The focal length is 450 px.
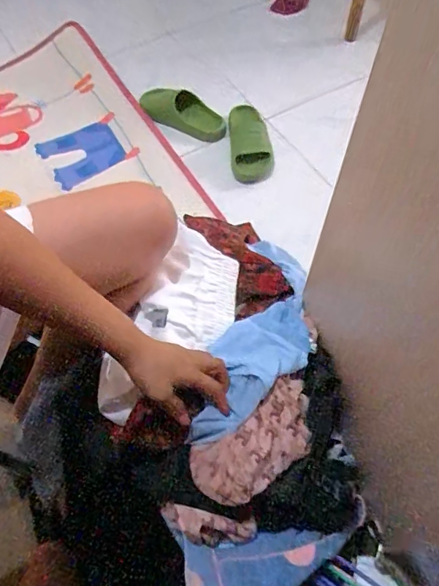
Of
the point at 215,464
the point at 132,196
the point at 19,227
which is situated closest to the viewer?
the point at 19,227

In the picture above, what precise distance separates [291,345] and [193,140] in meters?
0.767

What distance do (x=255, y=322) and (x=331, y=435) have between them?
0.622 feet

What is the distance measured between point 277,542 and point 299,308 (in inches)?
12.26

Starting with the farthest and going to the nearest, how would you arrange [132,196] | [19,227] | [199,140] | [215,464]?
1. [199,140]
2. [132,196]
3. [215,464]
4. [19,227]

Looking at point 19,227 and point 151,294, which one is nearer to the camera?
point 19,227

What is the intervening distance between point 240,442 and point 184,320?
0.185m

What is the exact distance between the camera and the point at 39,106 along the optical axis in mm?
1249

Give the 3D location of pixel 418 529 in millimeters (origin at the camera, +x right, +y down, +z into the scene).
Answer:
(247, 294, 562)

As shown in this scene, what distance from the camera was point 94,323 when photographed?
48.6cm

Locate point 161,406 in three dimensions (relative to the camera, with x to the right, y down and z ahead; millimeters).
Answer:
(-70, 136, 532)

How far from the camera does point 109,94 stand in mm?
1220

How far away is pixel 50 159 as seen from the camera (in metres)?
1.149

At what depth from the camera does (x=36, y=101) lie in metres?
1.267

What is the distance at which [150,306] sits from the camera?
63.5cm

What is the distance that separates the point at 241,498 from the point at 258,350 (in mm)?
182

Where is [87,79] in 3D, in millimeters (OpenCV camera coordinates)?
(-371, -597, 1245)

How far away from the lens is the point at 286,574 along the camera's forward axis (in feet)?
1.667

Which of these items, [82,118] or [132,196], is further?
[82,118]

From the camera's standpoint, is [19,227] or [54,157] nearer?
[19,227]

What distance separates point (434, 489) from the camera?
1.854 feet

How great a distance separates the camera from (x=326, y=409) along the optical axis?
621 millimetres

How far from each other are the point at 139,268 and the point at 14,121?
2.720 ft
